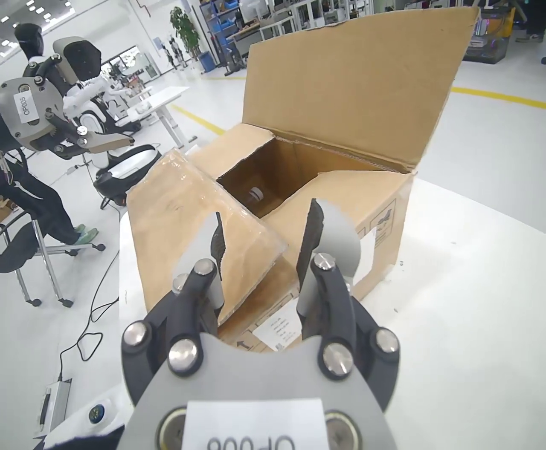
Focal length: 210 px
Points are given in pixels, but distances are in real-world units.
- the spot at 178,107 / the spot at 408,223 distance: 4.7 m.
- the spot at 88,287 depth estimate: 1.4 m.
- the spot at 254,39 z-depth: 4.2 m.
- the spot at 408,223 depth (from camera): 0.3 m.
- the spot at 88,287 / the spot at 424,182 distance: 2.0 m.
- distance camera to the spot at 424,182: 0.3 m.
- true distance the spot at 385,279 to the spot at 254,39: 5.6 m.
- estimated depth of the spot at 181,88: 1.8 m.
